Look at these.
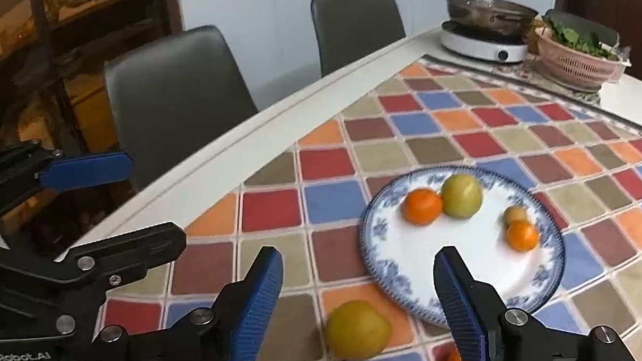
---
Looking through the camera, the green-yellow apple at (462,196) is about 0.33 m away.
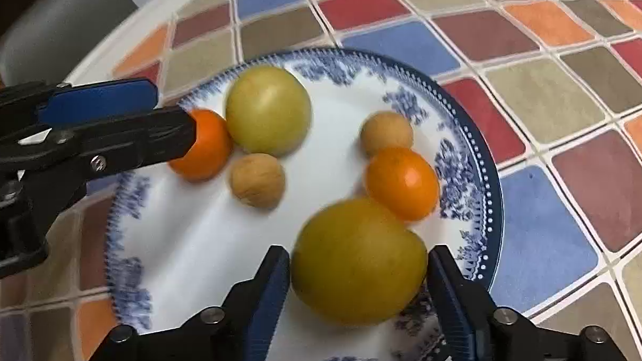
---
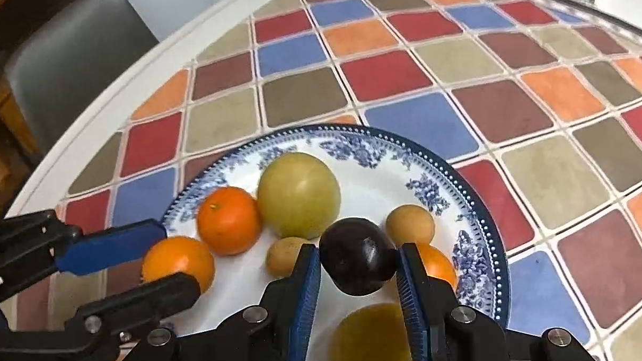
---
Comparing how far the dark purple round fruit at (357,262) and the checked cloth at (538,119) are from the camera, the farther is the checked cloth.
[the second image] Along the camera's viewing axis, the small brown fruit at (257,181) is 0.15 m out.
